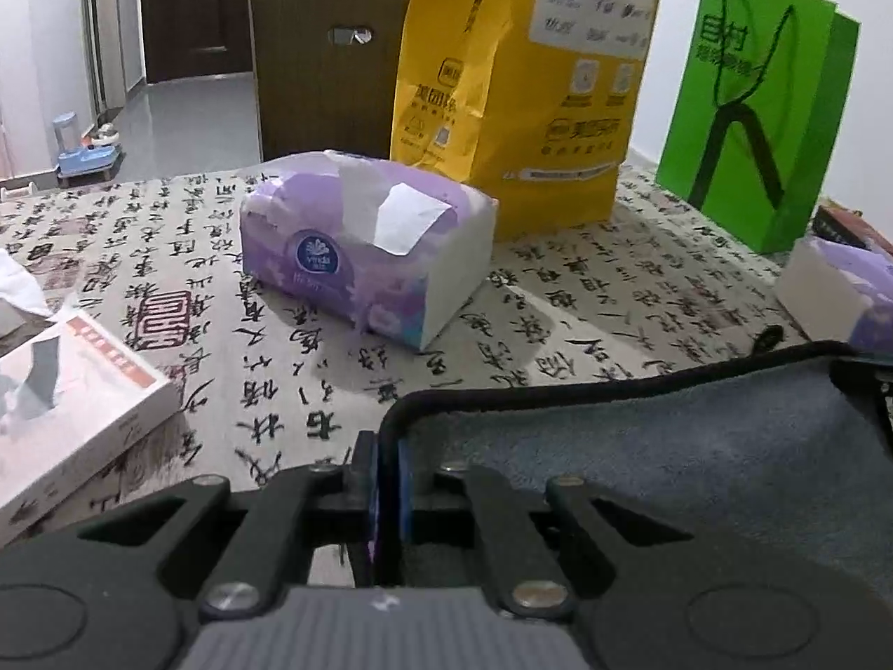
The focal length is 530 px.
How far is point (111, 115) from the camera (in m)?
3.136
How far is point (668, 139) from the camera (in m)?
0.515
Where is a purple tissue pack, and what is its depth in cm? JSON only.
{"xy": [385, 244], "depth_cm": 25.3}
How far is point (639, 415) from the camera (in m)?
0.245
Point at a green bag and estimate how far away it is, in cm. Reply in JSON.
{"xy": [767, 76], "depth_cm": 36.8}
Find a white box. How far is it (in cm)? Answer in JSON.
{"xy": [11, 440], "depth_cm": 18.9}
